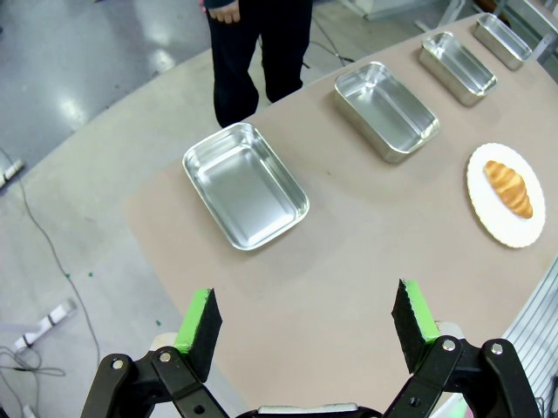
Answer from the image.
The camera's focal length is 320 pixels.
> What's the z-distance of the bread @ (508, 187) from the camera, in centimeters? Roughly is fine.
The depth is 49 cm.
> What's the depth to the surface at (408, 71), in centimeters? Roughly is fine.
I'd say 60 cm.
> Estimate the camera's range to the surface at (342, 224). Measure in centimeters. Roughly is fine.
I'd say 49 cm.
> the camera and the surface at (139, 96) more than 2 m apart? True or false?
false
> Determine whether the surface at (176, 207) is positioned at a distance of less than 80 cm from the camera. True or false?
true
